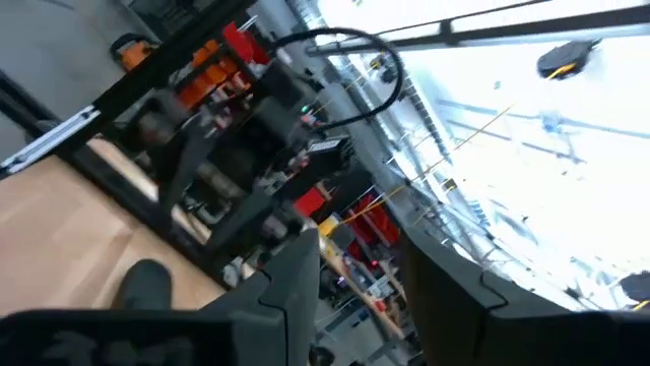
What's the camera depth reading for the spot at [243, 297] in centimetres?
Answer:
6.2
Could you estimate how far the spot at [48, 227] is from the camera in centimetres?
Answer:
44.5
Which would the camera see as farther away: the spot at [532, 119] or the spot at [143, 286]?
Answer:
spot at [532, 119]
between the spot at [156, 148] and the spot at [594, 113] which is further from camera
Answer:
spot at [594, 113]
How far does the spot at [594, 113] sit from the spot at [532, 119] in centimetres?
Answer:
63.8
Is distance camera to the spot at [151, 210] smaller than 200cm? (Y/N)
Answer:
Y.
What's the spatial distance between the spot at [156, 148] and the spot at [48, 227] in centimetres?
Answer:
29.5
